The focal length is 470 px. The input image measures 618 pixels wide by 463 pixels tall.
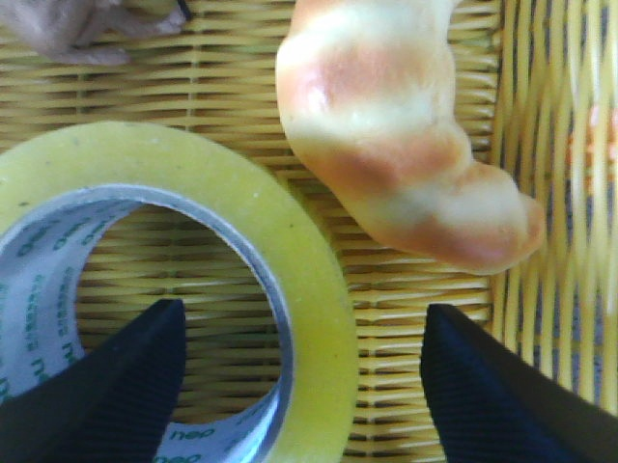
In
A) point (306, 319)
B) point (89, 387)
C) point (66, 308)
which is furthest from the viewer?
point (66, 308)

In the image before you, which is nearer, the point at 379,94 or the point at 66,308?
the point at 379,94

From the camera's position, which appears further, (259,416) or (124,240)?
(124,240)

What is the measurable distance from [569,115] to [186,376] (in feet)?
0.402

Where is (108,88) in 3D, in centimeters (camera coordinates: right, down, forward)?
(-6.7, -4.5, 16.2)

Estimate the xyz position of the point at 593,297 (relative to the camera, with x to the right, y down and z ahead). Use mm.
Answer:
(77, 21, 129)

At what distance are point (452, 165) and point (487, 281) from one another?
0.053 metres

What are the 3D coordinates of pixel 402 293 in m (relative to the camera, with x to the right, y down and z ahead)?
(0.032, 0.024, 0.157)

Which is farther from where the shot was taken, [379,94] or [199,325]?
[199,325]

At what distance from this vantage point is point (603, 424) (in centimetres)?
6.7

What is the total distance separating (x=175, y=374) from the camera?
0.102 m

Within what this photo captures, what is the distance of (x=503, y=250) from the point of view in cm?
12.6

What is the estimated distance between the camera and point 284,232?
11.0cm

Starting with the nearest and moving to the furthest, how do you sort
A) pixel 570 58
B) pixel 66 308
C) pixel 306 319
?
pixel 306 319 < pixel 570 58 < pixel 66 308

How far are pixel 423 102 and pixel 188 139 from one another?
5.8 centimetres

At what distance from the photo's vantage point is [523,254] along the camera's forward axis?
5.04 inches

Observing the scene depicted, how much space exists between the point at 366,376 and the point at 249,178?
3.33 inches

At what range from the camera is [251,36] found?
160 mm

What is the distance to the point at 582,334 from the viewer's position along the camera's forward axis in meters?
0.132

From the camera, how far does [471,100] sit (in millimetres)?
153

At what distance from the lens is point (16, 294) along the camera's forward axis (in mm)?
129

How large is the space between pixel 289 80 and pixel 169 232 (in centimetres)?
6.8

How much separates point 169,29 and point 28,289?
9.1 cm
